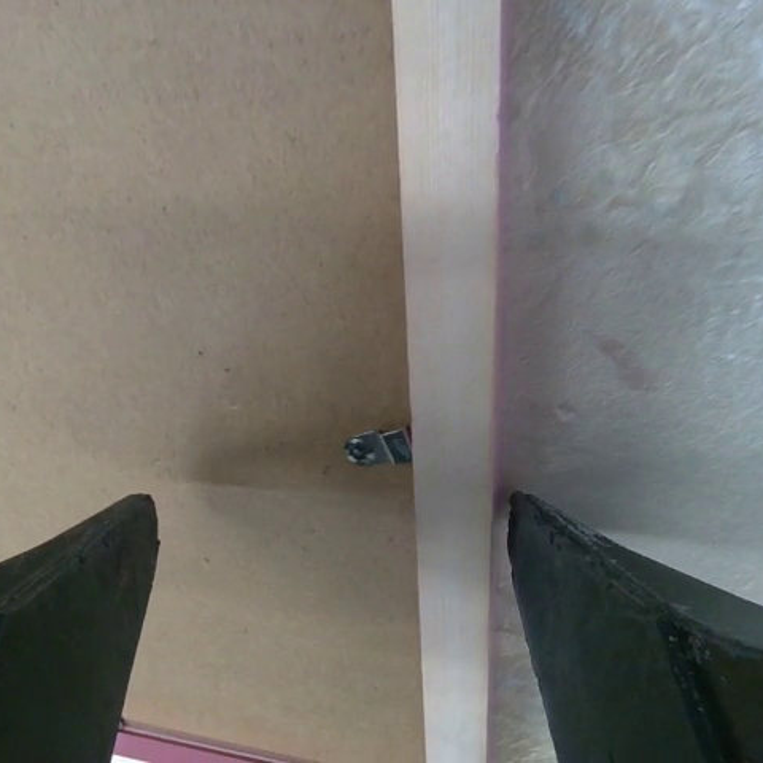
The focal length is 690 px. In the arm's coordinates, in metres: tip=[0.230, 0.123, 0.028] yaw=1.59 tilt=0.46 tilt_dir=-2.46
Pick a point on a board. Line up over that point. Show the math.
Board: pixel (18, 239)
Where the gripper would land: (342, 471)
Gap right in the image ≈ -0.075 m
Gap up in the image ≈ 0.050 m
Image right, in the arm's axes = (cos(yaw), sin(yaw)) = (cos(1.59), sin(1.59)) = (-0.019, 1.000)
Image up, in the arm's axes = (-sin(yaw), cos(yaw)) = (-1.000, -0.019)
Move = gap right · image right + gap up · image up = -0.075 · (-0.019, 1.000) + 0.050 · (-1.000, -0.019) = (-0.049, -0.076) m
Goal = tip + move = (0.230, 0.123) + (-0.049, -0.076) = (0.181, 0.047) m
Length of the move = √((-0.049)² + (-0.076)²) = 0.090 m
Lined up before moving (within 0.02 m)? 0.090 ≥ 0.02, so no
